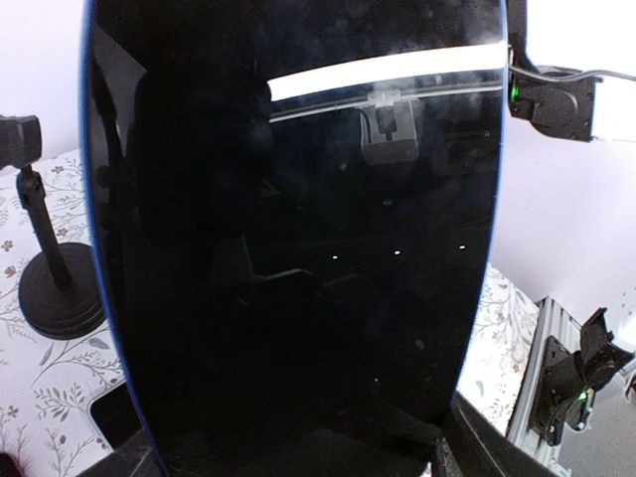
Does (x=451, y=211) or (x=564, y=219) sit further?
(x=564, y=219)

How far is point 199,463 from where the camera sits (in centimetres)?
6.2

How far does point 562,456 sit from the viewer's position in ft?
1.036

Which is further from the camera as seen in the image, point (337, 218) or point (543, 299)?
point (543, 299)

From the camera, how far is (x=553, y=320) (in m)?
0.516

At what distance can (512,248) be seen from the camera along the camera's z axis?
571mm

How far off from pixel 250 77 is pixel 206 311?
1.43 inches

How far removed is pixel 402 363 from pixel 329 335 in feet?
0.058

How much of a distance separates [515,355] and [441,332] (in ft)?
1.596

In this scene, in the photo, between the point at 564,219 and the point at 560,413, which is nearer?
the point at 560,413

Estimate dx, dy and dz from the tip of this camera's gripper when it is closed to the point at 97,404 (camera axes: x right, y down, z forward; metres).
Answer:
(-0.183, 0.092, 0.126)

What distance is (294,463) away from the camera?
66mm

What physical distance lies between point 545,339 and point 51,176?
0.815 m

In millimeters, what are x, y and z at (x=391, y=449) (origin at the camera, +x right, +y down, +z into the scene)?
(19, 53, 70)

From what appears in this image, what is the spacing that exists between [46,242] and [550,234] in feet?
2.366

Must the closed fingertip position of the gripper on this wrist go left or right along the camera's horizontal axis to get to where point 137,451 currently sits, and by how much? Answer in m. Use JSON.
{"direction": "left", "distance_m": 0.039}

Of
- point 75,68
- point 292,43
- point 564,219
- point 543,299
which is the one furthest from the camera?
point 543,299

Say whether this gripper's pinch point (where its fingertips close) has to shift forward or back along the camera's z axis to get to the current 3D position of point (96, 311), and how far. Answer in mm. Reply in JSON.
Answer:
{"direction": "forward", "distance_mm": 180}

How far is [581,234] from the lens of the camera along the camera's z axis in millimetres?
484

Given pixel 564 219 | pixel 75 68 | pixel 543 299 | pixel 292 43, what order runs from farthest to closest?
pixel 543 299 → pixel 564 219 → pixel 75 68 → pixel 292 43

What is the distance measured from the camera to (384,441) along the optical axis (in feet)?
0.226

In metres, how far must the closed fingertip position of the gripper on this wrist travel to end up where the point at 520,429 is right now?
0.414

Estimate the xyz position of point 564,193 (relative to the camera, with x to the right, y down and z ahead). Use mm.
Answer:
(434, -70, 476)

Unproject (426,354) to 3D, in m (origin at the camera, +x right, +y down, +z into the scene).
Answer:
(0.023, 0.025, 0.064)

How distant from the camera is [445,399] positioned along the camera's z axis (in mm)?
70

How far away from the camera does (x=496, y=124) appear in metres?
0.052

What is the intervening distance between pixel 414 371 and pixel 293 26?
0.067 metres
